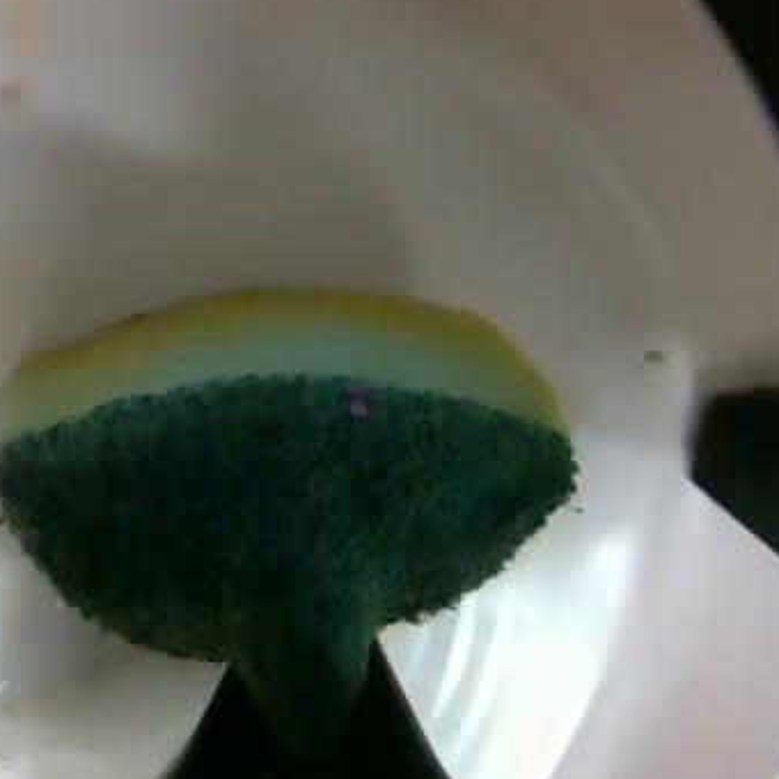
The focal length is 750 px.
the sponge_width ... 5.6 centimetres.
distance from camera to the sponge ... 7.9 centimetres.
